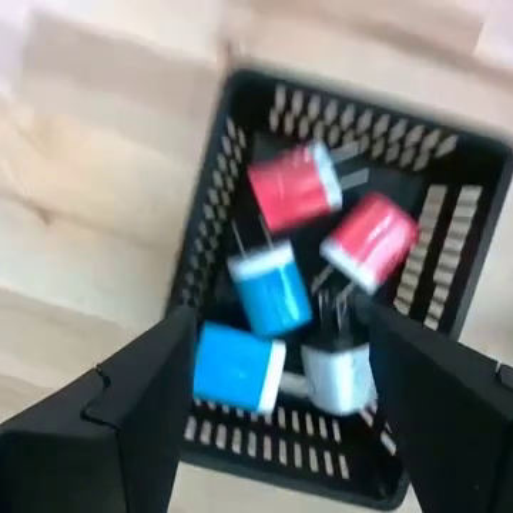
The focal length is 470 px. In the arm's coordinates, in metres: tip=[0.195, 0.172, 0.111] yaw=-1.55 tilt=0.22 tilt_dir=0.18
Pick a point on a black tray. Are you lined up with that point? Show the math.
Black tray: pixel (465, 157)
Where the gripper would land: (280, 266)
Offset right in the image ~ 0.076 m
Offset up in the image ~ 0.046 m
Image right, in the arm's axes = (cos(yaw), sin(yaw)) = (cos(-1.55), sin(-1.55)) = (0.021, -1.000)
Image up, in the arm's axes = (-sin(yaw), cos(yaw)) = (1.000, 0.021)
Move = offset right * image right + offset up * image up = 0.076 * (0.021, -1.000) + 0.046 * (1.000, 0.021) = (0.048, -0.075) m
Target = tip + move = (0.195, 0.172) + (0.048, -0.075) = (0.243, 0.097) m
Distance to move = sqrt(0.048**2 + (-0.075)**2) = 0.089 m
Lined up (within 0.02 m)? 0.089 >= 0.02, so no
